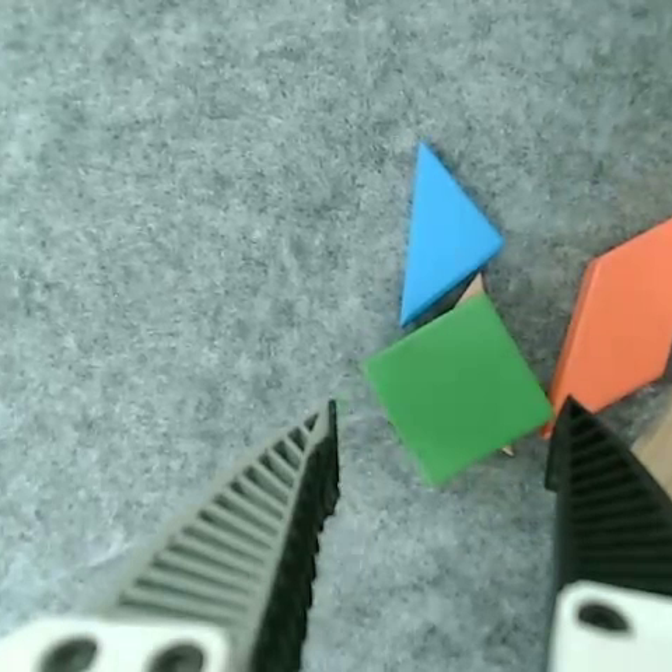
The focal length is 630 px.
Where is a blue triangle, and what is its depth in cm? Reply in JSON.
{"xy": [441, 238], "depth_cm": 14.6}
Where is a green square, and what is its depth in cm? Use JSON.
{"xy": [455, 385], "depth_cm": 14.0}
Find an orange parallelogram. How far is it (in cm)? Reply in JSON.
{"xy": [633, 315], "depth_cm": 14.9}
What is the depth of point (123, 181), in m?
0.149
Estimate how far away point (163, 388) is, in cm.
15.2
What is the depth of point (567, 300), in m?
0.156
